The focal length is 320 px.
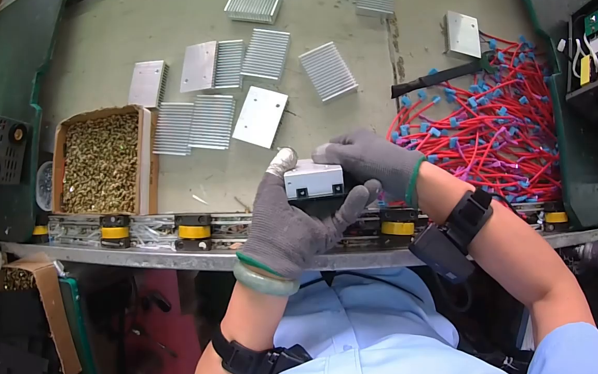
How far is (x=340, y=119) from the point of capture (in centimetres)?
48.4

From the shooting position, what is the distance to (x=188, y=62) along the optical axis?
0.471 metres

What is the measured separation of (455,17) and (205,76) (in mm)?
441

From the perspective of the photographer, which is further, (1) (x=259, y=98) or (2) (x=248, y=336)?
(1) (x=259, y=98)

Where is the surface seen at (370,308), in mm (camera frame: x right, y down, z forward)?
(99, 168, 411)

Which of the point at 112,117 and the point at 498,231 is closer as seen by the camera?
the point at 498,231

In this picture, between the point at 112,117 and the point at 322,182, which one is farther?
the point at 112,117

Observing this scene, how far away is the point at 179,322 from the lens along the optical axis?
827 mm

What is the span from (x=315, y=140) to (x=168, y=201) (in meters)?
0.261

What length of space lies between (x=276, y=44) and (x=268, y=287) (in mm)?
365

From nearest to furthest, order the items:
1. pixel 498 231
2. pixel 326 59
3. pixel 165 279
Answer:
pixel 498 231
pixel 326 59
pixel 165 279

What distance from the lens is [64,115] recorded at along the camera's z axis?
0.533 m

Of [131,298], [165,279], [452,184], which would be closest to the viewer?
[452,184]

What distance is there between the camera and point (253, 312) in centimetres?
30.1

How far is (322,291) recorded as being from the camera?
0.468 metres

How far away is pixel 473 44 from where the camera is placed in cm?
45.2

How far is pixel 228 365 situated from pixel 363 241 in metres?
0.247

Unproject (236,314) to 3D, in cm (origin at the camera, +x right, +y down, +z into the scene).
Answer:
(-6.4, 13.1, 30.4)

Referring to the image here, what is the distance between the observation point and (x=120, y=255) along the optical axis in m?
0.416

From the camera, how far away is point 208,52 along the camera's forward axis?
467mm

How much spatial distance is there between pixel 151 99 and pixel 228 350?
409 millimetres

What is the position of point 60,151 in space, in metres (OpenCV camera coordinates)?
(-0.450, -0.072, 0.474)

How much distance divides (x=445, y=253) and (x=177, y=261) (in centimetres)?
33.8
